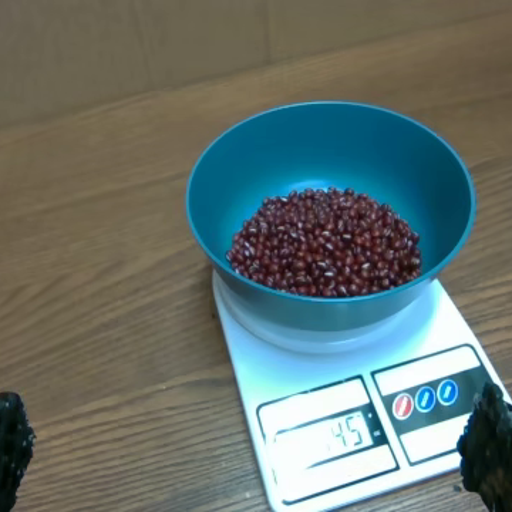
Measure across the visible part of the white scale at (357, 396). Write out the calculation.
Physical size ≈ 15.2 cm
Edges: (242, 399), (475, 338)
Apparent size = sqrt((475 - 242)^2 + (399 - 338)^2) = 241 px
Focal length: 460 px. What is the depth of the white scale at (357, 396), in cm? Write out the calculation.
Depth = focal length * physical size / apparent size = 460 * 15.2 / 241 = 29.0 cm
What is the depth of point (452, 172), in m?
0.281
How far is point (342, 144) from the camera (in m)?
0.340
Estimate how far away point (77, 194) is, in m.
0.448
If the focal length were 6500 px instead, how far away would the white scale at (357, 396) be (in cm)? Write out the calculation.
Depth = focal length * physical size / apparent size = 6500 * 15.2 / 241 = 410.0 cm
